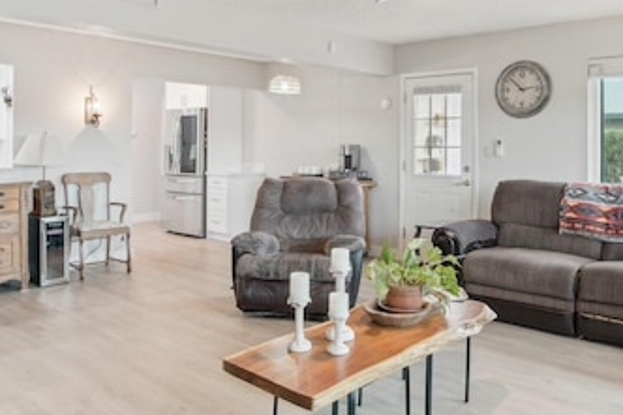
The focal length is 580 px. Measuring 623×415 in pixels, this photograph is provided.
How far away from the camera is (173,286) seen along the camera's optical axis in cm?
536

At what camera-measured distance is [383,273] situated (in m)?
2.78

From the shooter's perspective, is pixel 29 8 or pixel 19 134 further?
pixel 19 134

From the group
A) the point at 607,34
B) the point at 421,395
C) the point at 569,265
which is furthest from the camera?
the point at 607,34

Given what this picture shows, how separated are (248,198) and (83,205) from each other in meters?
2.13

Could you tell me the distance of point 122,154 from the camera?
638cm

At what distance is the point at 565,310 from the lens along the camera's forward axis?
13.0ft

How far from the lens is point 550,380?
10.9 feet

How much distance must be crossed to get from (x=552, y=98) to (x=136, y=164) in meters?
6.41

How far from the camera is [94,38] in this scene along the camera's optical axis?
5.95 meters

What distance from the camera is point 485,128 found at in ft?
18.4

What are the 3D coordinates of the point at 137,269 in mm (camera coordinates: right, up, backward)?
(-1753, -600, -6054)

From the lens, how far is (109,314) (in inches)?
180

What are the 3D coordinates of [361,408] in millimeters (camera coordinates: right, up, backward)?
(251, -983, -3016)

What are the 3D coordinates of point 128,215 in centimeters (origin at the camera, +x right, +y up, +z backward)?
(-198, -6, -643)

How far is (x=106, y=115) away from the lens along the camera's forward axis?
6.18m

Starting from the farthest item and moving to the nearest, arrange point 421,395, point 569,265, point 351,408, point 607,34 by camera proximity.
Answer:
point 607,34 > point 569,265 > point 421,395 > point 351,408

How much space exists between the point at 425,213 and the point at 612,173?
6.23 ft

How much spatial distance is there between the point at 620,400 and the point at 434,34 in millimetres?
3737

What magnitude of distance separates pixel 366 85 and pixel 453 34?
129 centimetres

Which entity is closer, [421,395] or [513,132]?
[421,395]

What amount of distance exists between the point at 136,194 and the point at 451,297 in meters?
7.31

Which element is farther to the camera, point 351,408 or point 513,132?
point 513,132
